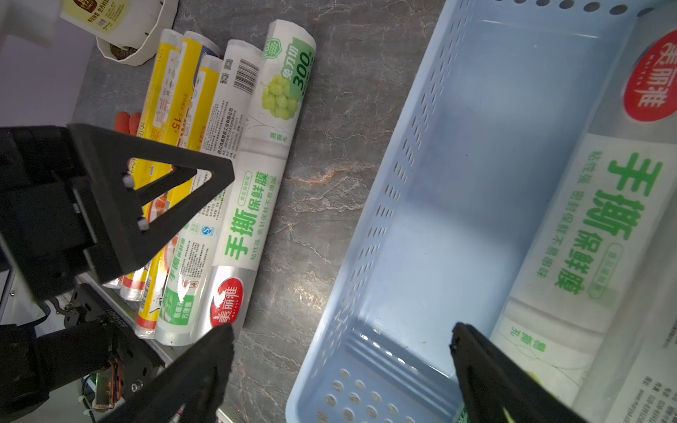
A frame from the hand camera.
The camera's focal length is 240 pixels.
lens-to-light blue basket near (511, 77) distance (inches) = 7.7
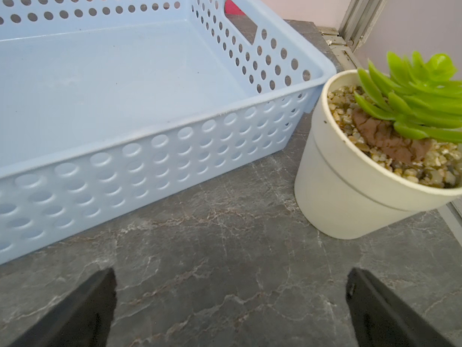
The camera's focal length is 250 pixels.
lens-to-light blue basket near (72, 88) distance (inches) = 9.6
